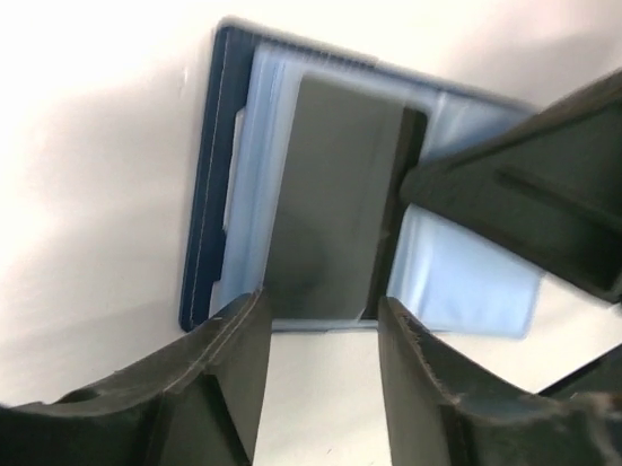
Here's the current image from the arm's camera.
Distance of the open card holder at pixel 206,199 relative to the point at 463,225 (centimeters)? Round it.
They're about 9 cm apart.
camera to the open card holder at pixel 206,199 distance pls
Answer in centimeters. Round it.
Maybe 16 cm.
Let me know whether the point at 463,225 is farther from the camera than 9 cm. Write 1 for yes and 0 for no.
1
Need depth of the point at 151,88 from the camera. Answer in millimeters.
Looks like 151 mm.
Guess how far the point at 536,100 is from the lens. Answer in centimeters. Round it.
About 22 cm from the camera.
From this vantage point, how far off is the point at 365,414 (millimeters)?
The depth is 214 mm.
